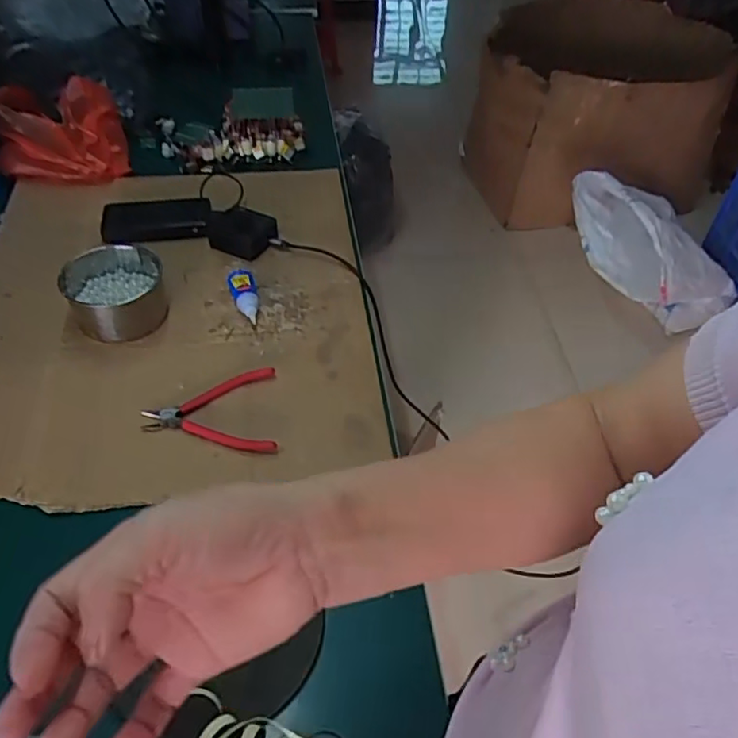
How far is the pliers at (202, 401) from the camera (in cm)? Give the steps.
Edge pixels: (142, 428), (274, 369)
Real size across the view ≈ 16.3 cm
Size in pixels = √((274 - 142)² + (428 - 369)²) = 145 px
Focal length ≈ 620 px
Depth = focal length · real size / size in pixels = 620 · 16.3 / 145 = 69.7 cm
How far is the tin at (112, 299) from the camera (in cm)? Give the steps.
Edge pixels: (58, 290), (165, 290)
Real size across the view ≈ 14.3 cm
Size in pixels = 165 - 58 = 107 px
Depth = focal length · real size / size in pixels = 620 · 14.3 / 107 = 82.9 cm
